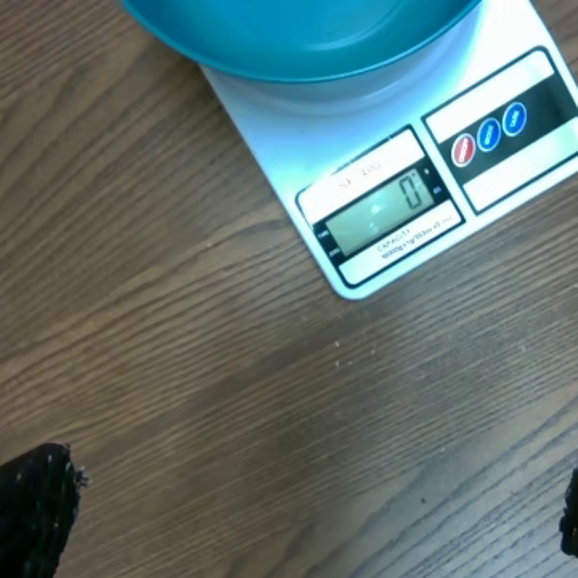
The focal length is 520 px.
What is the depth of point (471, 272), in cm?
27.5
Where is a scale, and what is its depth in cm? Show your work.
Pixel: (410, 150)
Endpoints: (275, 188), (546, 31)
Apparent span = sqrt((546 - 275)^2 + (188 - 31)^2) = 313 px
Actual span: about 15.0 cm
Depth = focal length * actual span / apparent span = 520 * 15.0 / 313 = 24.9 cm
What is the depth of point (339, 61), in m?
0.237
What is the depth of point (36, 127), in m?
0.288
